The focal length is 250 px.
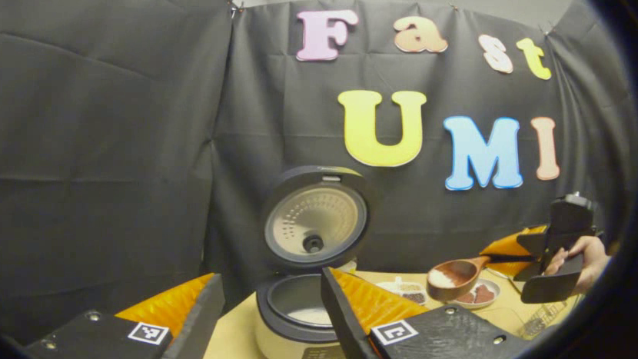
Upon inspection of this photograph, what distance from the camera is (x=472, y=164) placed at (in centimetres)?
88.0

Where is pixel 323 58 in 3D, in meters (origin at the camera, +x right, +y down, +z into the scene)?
(0.041, -0.638, 1.022)

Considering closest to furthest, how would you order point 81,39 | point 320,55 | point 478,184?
point 81,39, point 478,184, point 320,55

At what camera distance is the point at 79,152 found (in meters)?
0.43

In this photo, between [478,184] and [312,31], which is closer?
[478,184]

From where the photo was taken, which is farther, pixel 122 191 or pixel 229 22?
pixel 229 22

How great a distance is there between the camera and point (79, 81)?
383mm

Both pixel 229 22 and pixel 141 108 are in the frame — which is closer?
pixel 141 108

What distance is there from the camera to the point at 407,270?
94.9 cm

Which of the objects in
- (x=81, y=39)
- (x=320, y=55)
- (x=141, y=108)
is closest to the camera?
(x=81, y=39)

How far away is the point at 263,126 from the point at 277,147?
0.12m

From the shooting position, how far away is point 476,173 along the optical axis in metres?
0.88

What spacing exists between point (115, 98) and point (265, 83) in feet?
2.26

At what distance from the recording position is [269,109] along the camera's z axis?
1036 mm

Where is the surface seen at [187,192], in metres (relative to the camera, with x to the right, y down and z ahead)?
(-0.520, 0.072, 0.879)

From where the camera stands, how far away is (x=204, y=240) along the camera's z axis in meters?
1.02

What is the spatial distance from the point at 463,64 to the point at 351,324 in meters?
1.24

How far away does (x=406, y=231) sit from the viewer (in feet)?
3.08

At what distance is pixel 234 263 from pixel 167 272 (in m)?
0.34

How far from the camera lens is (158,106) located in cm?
71.3

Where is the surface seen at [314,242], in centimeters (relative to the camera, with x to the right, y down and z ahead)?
(-0.7, 16.4, 54.6)

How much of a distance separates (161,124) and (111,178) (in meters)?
0.30

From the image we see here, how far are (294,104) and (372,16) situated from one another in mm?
715
